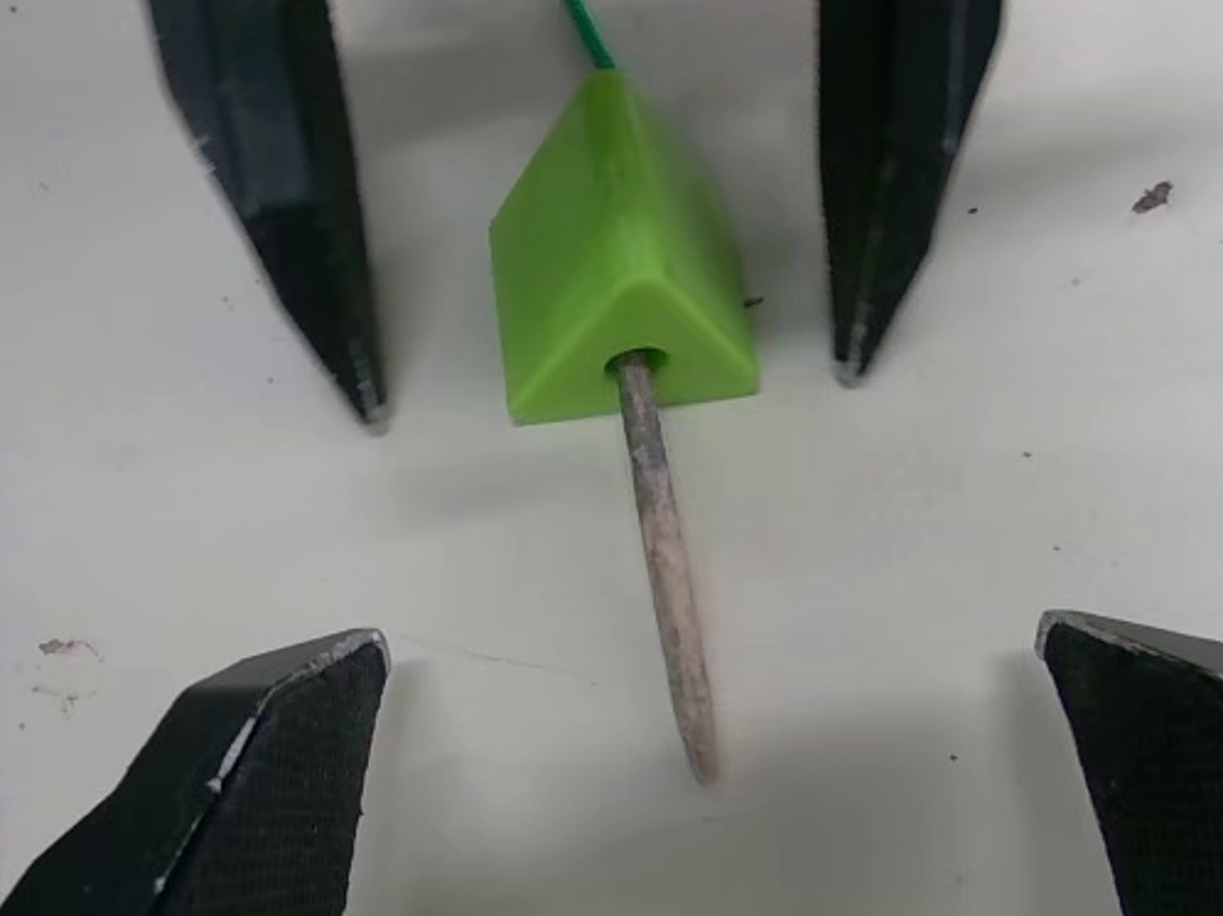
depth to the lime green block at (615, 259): 100 millimeters
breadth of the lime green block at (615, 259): 30 millimeters
